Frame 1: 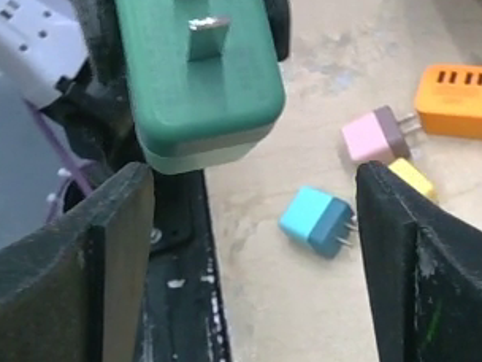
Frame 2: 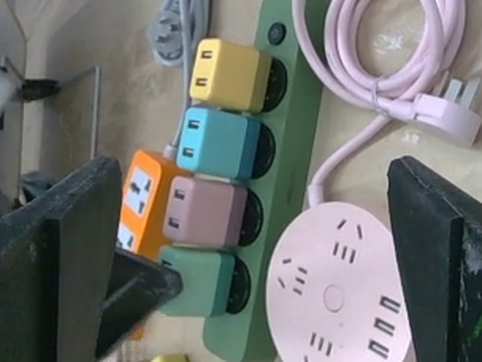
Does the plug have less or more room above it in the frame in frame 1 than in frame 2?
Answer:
more
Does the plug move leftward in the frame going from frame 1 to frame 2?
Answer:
yes
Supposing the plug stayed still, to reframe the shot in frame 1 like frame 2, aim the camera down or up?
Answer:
down
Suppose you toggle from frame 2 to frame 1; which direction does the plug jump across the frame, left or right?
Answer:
right
